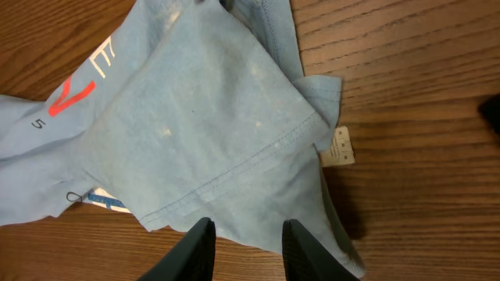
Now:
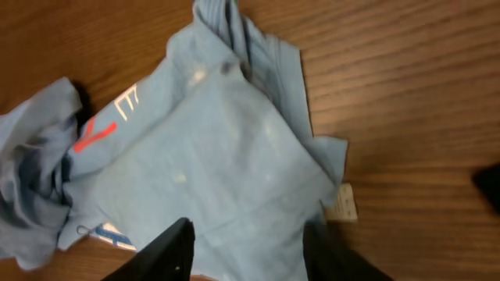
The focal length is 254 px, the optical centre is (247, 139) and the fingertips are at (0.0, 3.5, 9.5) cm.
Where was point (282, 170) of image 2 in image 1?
[272, 113]
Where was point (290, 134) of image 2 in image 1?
[277, 72]
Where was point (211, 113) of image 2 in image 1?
[190, 54]
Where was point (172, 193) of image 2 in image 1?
[158, 150]
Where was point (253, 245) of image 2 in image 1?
[247, 196]
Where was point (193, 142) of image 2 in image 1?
[174, 90]
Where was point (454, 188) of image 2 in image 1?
[458, 121]
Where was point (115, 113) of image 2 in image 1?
[92, 71]
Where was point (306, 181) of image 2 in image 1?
[298, 124]
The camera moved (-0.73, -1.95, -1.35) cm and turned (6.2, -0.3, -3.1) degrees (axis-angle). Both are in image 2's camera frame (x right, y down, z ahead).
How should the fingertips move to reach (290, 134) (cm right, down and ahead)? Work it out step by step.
In image 1: (277, 72)
Lens distortion: small
With the camera's turn undone = (277, 72) rotated by (-6.2, 0.3, 3.1) degrees = (280, 102)
Parallax in y = 102 − 134 = -32 px
Pixels from centre = 102 − 139 = -37 px
Depth = (focal length × move down − pixels from centre × move ahead) ÷ parallax = (254 × (-1.95) − (-37) × (-1.35)) ÷ (-32) = (-495.3 − 49.95) ÷ (-32) = -545.25 ÷ (-32) = 17.0 cm
Right of the camera = (x − centre x) × depth ÷ focal length = (290 − 247) × 17.0 ÷ 254 = 2.9 cm
Down from the camera = (y − centre y) × depth ÷ focal length = (134 − 139) × 17.0 ÷ 254 = -0.3 cm
From the fingertips = (right, down, depth) − fingertips = (2.9, -0.3, 17.0) − (0.0, 3.5, 9.5) = (2.9, -3.8, 7.5) cm
Between the fingers? no
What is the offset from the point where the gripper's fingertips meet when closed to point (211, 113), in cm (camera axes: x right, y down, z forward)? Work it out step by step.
In image 1: (190, 54)
Lens distortion: small
With the camera's turn undone = (190, 54) rotated by (-6.2, 0.3, 3.1) degrees = (197, 81)
Parallax in y = 81 − 113 = -32 px
Pixels from centre = 81 − 139 = -58 px
Depth = (focal length × move down − pixels from centre × move ahead) ÷ parallax = (254 × (-1.95) − (-58) × (-1.35)) ÷ (-32) = (-495.3 − 78.3) ÷ (-32) = -573.6 ÷ (-32) = 17.9 cm
Right of the camera = (x − centre x) × depth ÷ focal length = (211 − 247) × 17.9 ÷ 254 = -2.5 cm
Down from the camera = (y − centre y) × depth ÷ focal length = (113 − 139) × 17.9 ÷ 254 = -1.8 cm
From the fingertips = (right, down, depth) − fingertips = (-2.5, -1.8, 17.9) − (0.0, 3.5, 9.5) = (-2.5, -5.3, 8.4) cm
Between the fingers? no
